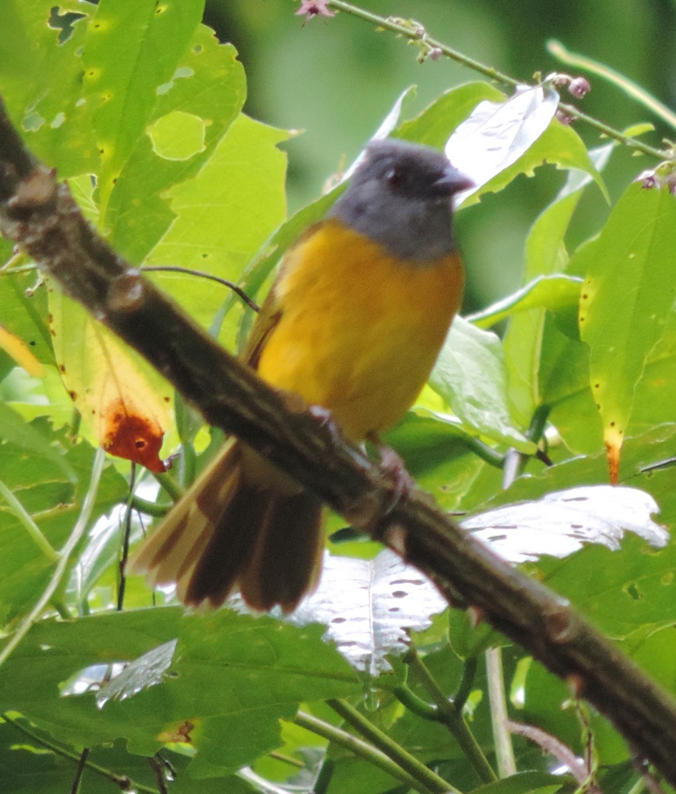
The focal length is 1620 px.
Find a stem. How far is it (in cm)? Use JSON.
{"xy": [126, 544], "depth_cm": 45.8}
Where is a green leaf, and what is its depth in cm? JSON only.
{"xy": [537, 267], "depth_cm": 51.3}
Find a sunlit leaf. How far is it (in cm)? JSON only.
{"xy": [147, 159], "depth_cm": 44.3}
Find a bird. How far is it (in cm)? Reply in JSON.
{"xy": [327, 361], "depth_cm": 49.4}
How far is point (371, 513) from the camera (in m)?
0.367
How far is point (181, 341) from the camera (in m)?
0.330
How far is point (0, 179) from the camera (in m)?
0.315
